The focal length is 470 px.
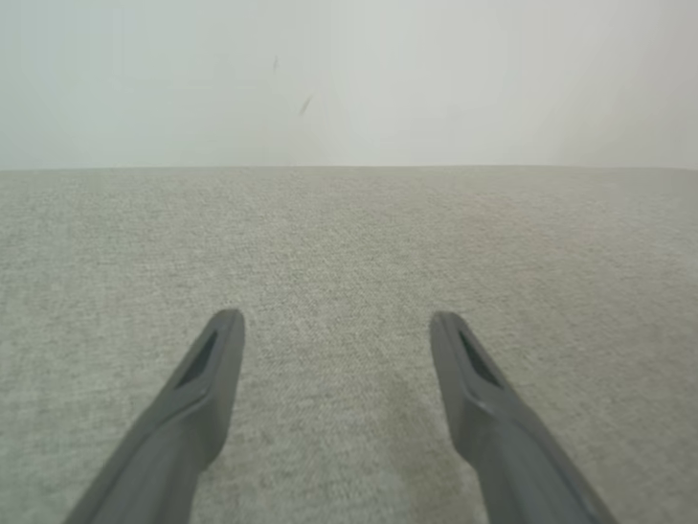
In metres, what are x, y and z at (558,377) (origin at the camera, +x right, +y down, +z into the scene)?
(0.060, 0.033, 0.132)

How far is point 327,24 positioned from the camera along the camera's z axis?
0.453 meters

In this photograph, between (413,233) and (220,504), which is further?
(413,233)

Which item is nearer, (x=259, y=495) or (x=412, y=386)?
(x=259, y=495)

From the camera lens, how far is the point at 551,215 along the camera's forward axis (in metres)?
0.255

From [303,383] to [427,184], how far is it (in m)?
0.182

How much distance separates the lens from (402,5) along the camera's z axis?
1.560 ft

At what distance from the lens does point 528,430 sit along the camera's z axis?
76 mm

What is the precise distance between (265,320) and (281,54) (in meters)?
0.380

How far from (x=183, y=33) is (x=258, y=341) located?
1.218ft

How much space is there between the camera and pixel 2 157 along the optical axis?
1.245 ft

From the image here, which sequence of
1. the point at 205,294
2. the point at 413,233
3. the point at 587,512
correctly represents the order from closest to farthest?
the point at 587,512, the point at 205,294, the point at 413,233

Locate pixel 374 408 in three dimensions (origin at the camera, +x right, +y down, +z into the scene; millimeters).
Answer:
(6, 36, 110)

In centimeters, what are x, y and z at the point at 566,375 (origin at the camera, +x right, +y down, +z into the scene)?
(6.3, 3.3, 13.4)

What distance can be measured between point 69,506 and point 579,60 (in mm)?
689

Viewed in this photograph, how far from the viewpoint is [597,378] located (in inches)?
5.34

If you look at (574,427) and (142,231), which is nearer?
(574,427)

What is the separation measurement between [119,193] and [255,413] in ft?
0.461

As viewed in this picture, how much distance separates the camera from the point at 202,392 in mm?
77

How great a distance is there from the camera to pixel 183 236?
17.1 centimetres

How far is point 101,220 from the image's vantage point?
174 millimetres

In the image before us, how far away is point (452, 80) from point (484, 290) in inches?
17.04

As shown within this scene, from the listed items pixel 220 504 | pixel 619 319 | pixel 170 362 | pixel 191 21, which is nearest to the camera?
pixel 220 504
